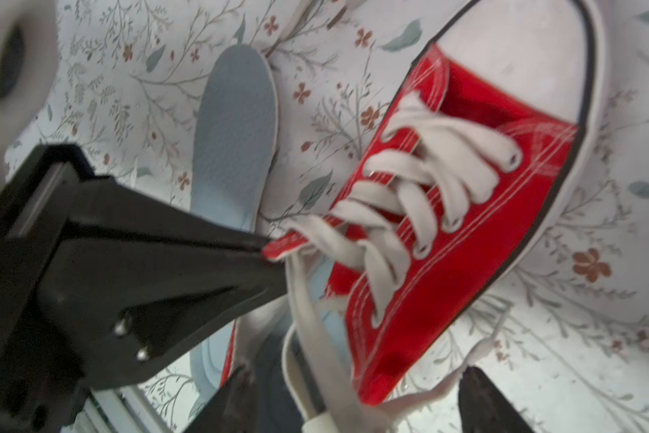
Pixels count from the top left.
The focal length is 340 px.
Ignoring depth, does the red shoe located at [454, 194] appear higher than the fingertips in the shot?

yes

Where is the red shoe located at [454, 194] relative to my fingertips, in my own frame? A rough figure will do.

0.03 m to the right, 0.03 m up, 0.05 m forward

